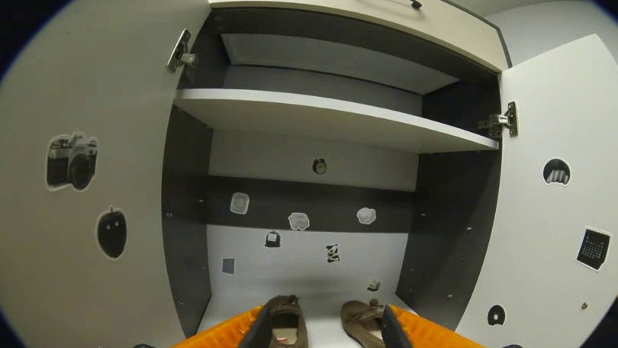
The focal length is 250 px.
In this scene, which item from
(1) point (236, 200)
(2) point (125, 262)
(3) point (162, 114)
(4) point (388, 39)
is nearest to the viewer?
(2) point (125, 262)

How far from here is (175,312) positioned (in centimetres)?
25.7

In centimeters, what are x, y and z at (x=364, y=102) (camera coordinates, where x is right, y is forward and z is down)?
(12.4, 53.8, -19.2)

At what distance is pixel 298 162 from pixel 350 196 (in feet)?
0.483

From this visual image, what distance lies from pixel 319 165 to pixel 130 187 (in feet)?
1.339

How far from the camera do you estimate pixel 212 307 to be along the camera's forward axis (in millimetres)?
454

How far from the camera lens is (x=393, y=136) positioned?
0.432 m

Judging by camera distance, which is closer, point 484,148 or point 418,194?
point 484,148

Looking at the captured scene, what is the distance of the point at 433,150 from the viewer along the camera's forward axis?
49.9 cm

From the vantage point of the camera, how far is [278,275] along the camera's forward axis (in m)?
0.530

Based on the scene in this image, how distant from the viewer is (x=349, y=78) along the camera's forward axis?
53.3cm

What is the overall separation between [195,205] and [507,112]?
596 millimetres

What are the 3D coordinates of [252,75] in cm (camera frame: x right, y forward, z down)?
(-13.2, 50.9, -25.6)

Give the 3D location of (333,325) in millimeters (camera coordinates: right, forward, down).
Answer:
(48, 439, 376)

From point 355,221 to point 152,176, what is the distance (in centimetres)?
44.4

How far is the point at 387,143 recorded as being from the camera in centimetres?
50.1

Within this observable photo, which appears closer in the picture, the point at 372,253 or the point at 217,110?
the point at 217,110

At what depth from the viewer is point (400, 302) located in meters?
0.525

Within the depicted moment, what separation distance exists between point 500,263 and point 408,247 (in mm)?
301

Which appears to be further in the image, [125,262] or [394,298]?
[394,298]

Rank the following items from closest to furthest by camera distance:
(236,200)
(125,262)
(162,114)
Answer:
(125,262)
(162,114)
(236,200)

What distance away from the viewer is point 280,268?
0.531 m

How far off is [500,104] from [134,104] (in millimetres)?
518
